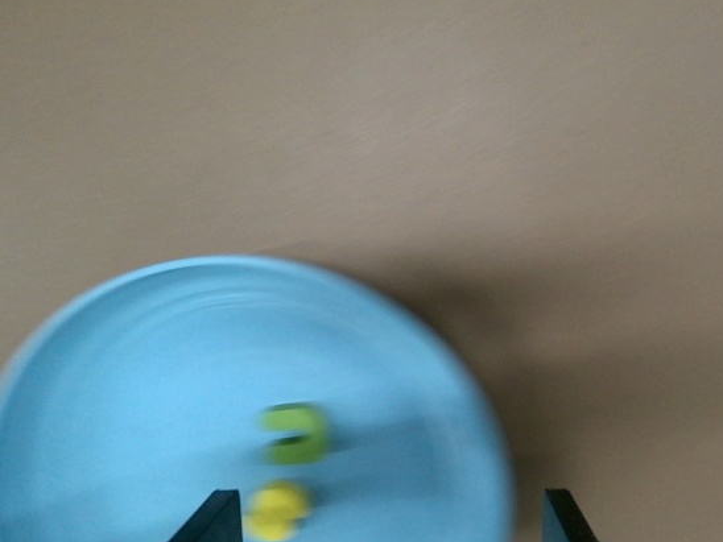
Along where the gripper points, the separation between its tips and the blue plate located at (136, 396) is 4.3 centimeters.
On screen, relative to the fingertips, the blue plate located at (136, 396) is higher.
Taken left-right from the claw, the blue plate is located 10.7 centimeters left.
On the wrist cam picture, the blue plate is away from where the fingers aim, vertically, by 2.2 centimeters up.
